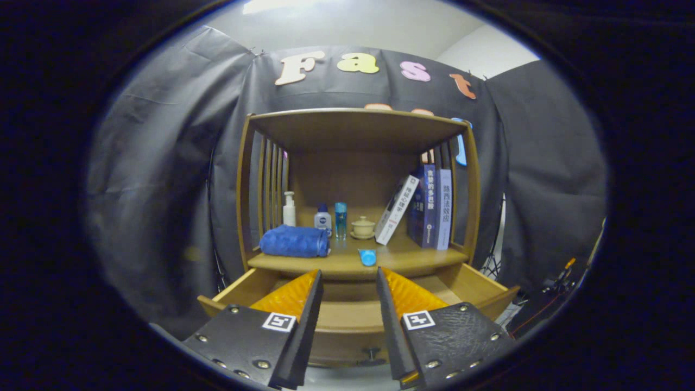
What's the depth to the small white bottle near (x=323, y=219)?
61.7 cm.
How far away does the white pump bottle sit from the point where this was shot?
57.7 cm.
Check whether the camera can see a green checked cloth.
No.
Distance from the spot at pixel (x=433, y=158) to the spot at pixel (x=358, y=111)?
38.8 cm.
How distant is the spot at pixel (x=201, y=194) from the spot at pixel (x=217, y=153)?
22.5 cm.
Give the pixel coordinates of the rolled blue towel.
(x=295, y=241)
